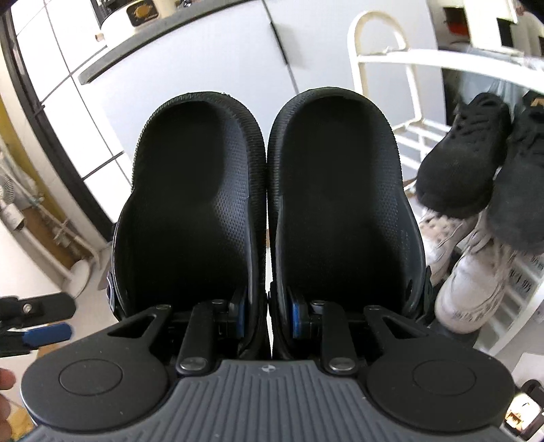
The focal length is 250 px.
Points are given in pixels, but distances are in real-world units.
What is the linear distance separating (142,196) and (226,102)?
0.07 meters

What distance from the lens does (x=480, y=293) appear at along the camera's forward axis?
0.875ft

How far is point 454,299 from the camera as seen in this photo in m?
0.29

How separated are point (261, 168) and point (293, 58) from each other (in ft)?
1.82

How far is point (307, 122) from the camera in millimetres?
127

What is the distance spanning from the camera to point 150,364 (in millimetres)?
54

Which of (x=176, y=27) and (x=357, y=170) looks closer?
(x=357, y=170)

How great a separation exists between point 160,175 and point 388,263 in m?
0.14

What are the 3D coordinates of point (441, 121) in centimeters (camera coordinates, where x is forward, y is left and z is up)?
(65.3, -58.1, 37.0)

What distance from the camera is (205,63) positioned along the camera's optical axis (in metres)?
0.50

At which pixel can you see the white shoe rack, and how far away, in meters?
(422, 58), 0.238 meters

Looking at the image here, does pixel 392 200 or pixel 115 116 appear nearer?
pixel 392 200

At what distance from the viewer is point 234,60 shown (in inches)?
19.92

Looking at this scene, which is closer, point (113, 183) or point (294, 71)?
point (294, 71)

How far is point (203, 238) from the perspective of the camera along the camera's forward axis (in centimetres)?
13.7

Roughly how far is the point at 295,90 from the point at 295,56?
0.10m

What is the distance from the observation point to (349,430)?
0.04 meters

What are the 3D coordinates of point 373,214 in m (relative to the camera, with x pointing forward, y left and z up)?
(0.130, -0.056, 0.009)
